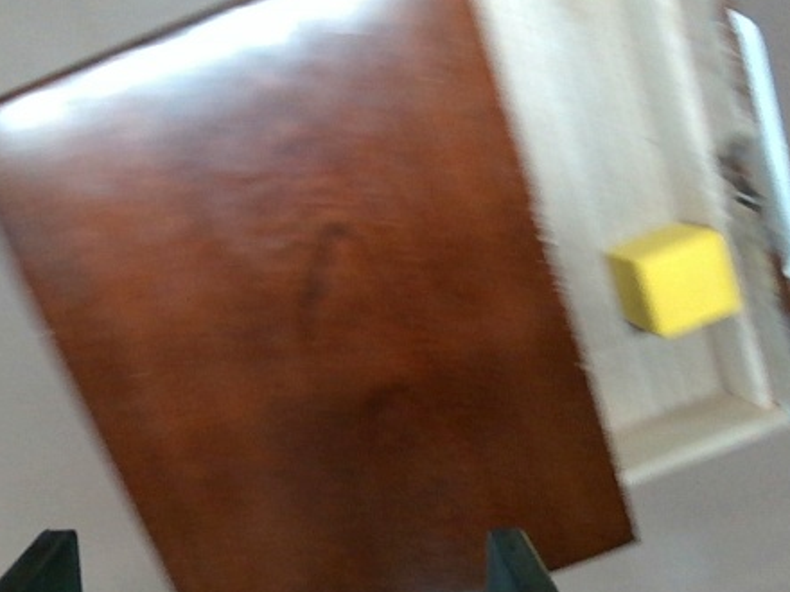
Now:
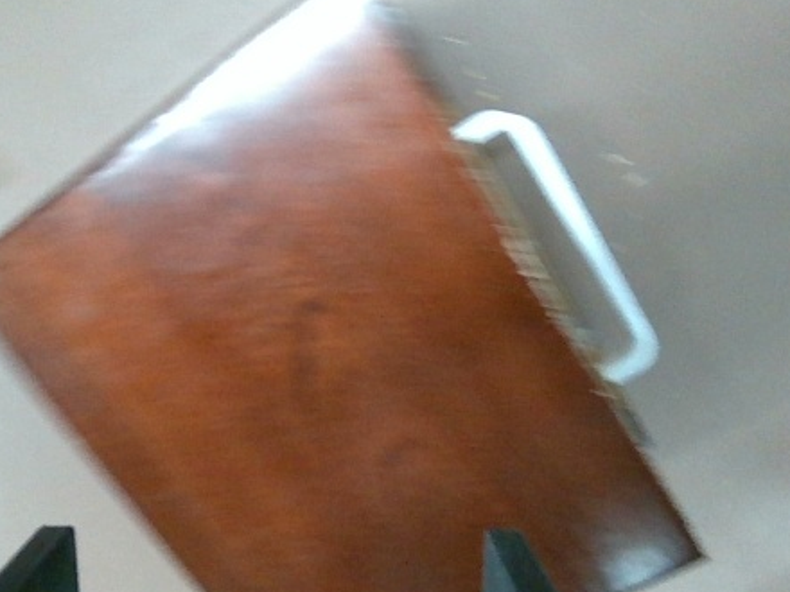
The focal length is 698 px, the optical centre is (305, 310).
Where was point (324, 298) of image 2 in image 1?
[349, 225]
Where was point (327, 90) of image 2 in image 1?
[403, 20]
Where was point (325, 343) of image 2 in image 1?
[339, 271]
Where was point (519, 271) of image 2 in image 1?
[537, 236]
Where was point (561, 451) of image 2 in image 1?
[534, 417]
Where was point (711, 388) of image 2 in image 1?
hidden
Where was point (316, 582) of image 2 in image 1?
[267, 524]
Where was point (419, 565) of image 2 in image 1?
[375, 518]
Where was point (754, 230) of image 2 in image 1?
hidden
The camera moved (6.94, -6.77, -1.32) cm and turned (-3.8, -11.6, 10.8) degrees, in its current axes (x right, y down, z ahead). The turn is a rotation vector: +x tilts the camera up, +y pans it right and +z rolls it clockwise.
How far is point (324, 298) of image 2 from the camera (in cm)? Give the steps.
Match in image 1: (349, 225)
Lens distortion: small
With the camera's turn undone = (349, 225) rotated by (3.8, 11.6, -10.8) degrees = (473, 153)
Shift in x = 473 − 324 = 149 px
Pixels from centre = 473 − 305 = 168 px
Depth = (focal length × move right − pixels from centre × move ahead) / shift = (698 × 6.94 − 168 × (-1.32)) / 149 = (4844.12 − (-221.76)) / 149 = 5065.88 / 149 = 34.0 cm
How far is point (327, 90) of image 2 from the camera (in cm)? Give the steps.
Match in image 1: (403, 20)
Lens distortion: small
With the camera's turn undone = (403, 20) rotated by (3.8, 11.6, -10.8) degrees = (492, -78)
Shift in y = -78 − 90 = -168 px
Pixels from centre = -78 − 310 = -388 px
Depth = (focal length × move down − pixels from centre × move ahead) / shift = (698 × (-6.77) − (-388) × (-1.32)) / (-168) = (-4725.46 − 512.16) / (-168) = -5237.62 / (-168) = 31.2 cm
